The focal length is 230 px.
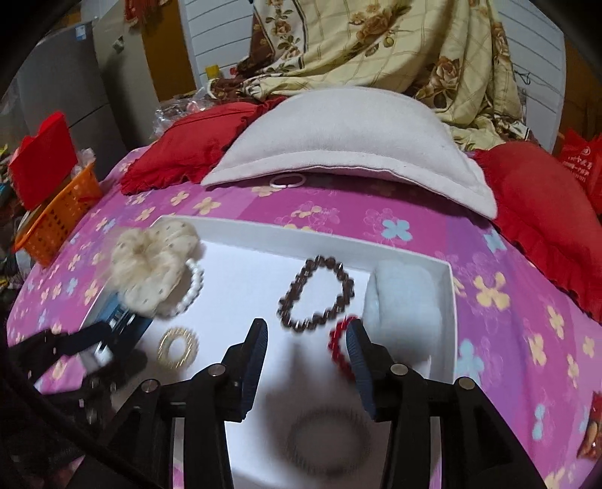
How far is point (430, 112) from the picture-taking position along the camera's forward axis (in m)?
0.282

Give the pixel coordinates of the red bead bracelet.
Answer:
(335, 346)

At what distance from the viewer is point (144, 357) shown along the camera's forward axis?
0.564 feet

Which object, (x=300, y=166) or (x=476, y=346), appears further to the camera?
(x=300, y=166)

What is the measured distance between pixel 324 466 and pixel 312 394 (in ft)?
0.184

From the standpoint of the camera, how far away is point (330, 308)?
190mm

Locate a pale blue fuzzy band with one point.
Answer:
(408, 301)

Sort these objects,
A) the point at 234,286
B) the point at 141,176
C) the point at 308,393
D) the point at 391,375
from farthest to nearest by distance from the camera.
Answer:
the point at 141,176 → the point at 234,286 → the point at 308,393 → the point at 391,375

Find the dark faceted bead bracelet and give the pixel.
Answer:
(316, 293)

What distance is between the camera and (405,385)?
65 millimetres

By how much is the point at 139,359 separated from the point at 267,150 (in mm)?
297

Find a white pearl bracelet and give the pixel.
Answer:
[192, 290]

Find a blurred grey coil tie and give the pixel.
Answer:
[326, 442]

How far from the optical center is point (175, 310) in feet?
0.641

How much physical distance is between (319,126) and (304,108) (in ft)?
0.204

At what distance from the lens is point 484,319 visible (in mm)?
163

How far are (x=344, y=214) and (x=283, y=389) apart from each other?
0.660 ft

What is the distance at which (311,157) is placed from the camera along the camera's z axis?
26.7cm

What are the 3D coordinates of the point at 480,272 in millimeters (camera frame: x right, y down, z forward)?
(187, 5, 193)

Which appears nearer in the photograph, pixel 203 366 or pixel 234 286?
pixel 203 366

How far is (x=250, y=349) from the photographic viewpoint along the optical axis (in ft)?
0.298

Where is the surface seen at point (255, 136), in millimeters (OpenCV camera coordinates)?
(-70, -192, 297)
